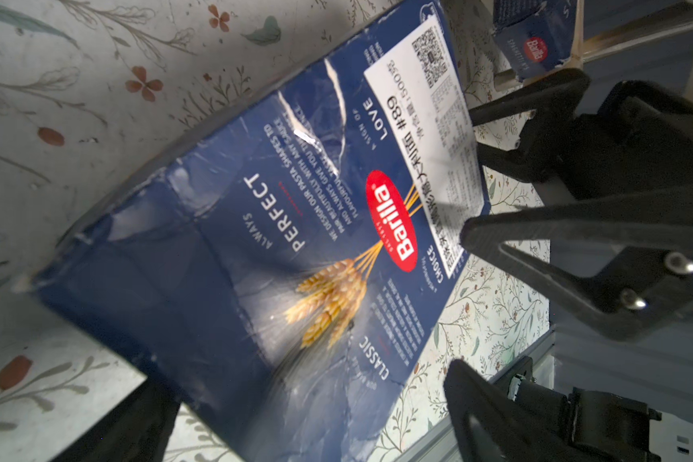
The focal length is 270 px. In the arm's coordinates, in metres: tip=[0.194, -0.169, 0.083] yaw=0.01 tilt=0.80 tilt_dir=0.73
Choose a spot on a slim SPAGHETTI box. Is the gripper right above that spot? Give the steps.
Slim SPAGHETTI box: at (262, 268)
Spot straight below the gripper: (302, 372)
Offset right in the picture ≈ -0.018 m
Offset up in the picture ≈ 0.036 m
Picture right, in the arm's axes = (cos(yaw), sin(yaw)) = (cos(0.01), sin(0.01)) = (1.000, 0.010)
Picture up, in the arm's axes = (-sin(yaw), cos(yaw)) = (-0.010, 1.000)
Move = offset right × picture right + offset up × picture up = -0.018 × (1.000, 0.010) + 0.036 × (-0.010, 1.000) = (-0.018, 0.036) m
New position = tip + move = (0.194, -0.169) + (-0.018, 0.036) = (0.176, -0.133) m
Distance to move = √((-0.018)² + 0.036²) = 0.040 m
Lined up (within 0.02 m)? 0.040 ≥ 0.02, so no
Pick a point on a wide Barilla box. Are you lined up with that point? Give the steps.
Wide Barilla box: at (536, 5)
Spot straight below the gripper: (302, 372)
Offset right in the picture ≈ 0.165 m
Offset up in the picture ≈ 0.185 m
Picture right, in the arm's axes = (cos(yaw), sin(yaw)) = (cos(0.01), sin(0.01)) = (1.000, 0.010)
Picture up, in the arm's axes = (-sin(yaw), cos(yaw)) = (-0.010, 1.000)
Move = offset right × picture right + offset up × picture up = 0.165 × (1.000, 0.010) + 0.185 × (-0.010, 1.000) = (0.163, 0.187) m
New position = tip + move = (0.194, -0.169) + (0.163, 0.187) = (0.357, 0.018) m
Distance to move = √(0.163² + 0.187²) = 0.248 m
Lined up (within 0.02 m)? 0.248 ≥ 0.02, so no
